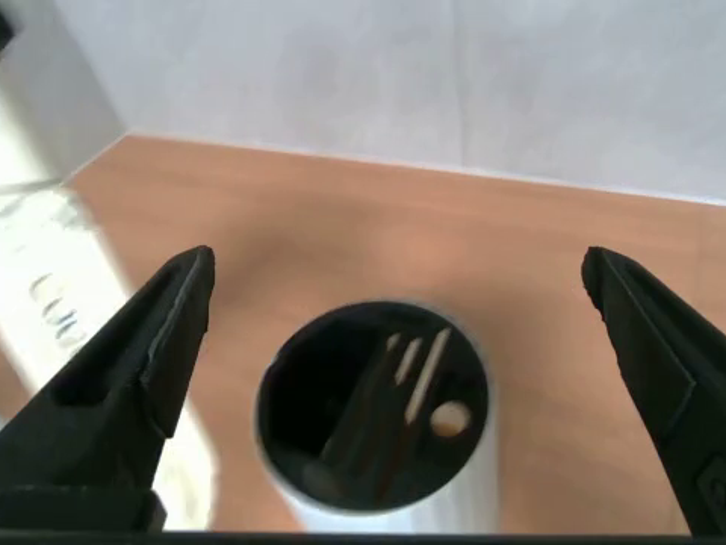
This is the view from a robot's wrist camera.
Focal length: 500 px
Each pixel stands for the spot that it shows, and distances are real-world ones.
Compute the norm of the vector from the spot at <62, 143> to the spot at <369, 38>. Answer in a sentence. That's roughly 69.4 cm.
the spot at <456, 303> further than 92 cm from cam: no
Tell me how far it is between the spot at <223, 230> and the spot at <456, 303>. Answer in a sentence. It's about 43.0 cm.
